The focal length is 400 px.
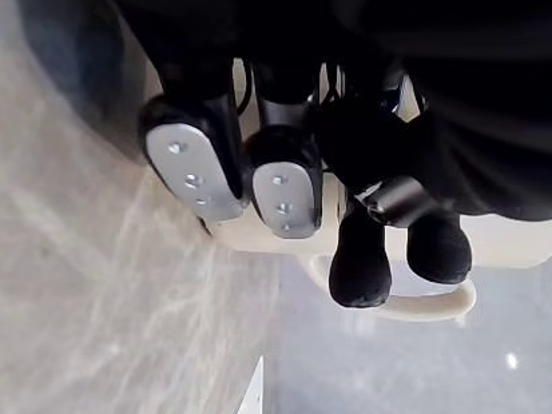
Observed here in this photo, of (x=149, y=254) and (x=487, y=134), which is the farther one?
(x=149, y=254)

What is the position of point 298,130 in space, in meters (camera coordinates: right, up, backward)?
(0.006, 0.018, -0.098)

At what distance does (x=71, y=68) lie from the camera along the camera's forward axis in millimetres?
87

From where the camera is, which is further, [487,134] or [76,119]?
[76,119]

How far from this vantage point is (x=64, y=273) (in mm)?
86

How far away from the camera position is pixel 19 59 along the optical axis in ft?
0.245

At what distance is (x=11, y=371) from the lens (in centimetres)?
7.2

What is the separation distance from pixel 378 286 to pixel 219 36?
0.232ft

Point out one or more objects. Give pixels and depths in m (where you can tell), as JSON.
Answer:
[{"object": "cream cup", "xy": [516, 239], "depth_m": 0.144}, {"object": "loop handle", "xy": [425, 314]}]

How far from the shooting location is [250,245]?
175 mm

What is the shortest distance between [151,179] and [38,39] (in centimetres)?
4.6

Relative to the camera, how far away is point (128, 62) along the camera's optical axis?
0.106 metres

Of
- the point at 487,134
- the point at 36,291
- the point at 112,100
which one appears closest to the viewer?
the point at 487,134

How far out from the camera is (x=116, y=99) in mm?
102

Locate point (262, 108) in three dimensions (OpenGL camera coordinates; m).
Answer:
(-0.002, 0.022, -0.096)

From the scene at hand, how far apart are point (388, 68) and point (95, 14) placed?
0.060m

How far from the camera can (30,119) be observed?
0.077 m

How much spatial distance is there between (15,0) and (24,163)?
2.5 cm
